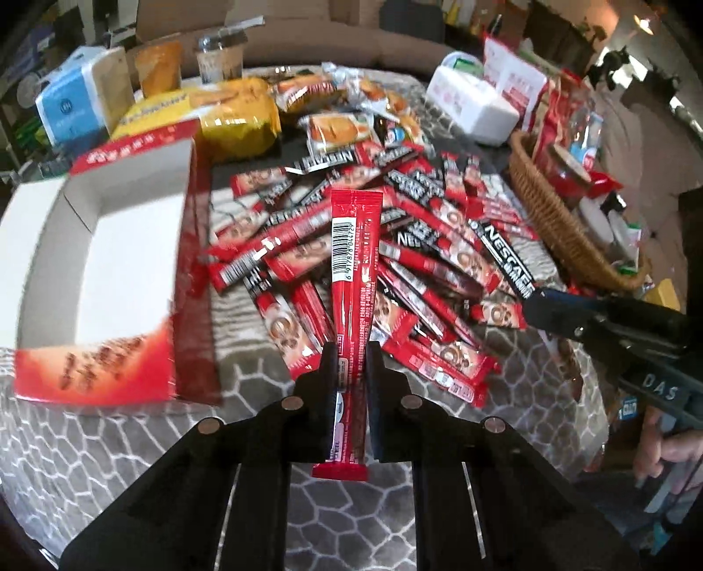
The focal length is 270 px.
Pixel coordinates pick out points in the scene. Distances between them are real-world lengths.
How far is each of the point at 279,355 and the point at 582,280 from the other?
1.383 ft

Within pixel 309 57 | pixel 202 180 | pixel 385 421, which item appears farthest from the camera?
pixel 309 57

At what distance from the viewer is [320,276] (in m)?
0.211

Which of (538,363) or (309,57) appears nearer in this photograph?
(538,363)

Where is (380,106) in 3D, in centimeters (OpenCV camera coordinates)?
(4.0, -23.1, 29.9)

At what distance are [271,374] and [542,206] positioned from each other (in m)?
0.371

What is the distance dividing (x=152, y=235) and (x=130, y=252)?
0.029 metres

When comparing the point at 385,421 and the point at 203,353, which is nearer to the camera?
the point at 385,421

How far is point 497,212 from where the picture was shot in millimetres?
292

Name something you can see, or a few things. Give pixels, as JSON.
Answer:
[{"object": "red box", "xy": [88, 264]}]

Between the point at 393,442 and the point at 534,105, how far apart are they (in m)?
0.547

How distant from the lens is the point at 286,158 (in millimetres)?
290

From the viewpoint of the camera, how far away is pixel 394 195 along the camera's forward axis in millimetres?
252

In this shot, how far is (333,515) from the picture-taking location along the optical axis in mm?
140

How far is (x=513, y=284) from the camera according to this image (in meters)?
0.140

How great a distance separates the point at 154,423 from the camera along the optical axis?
14.3cm

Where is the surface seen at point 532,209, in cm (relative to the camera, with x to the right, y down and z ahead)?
(25.9, -10.5, 31.2)

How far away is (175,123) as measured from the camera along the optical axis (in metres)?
0.187
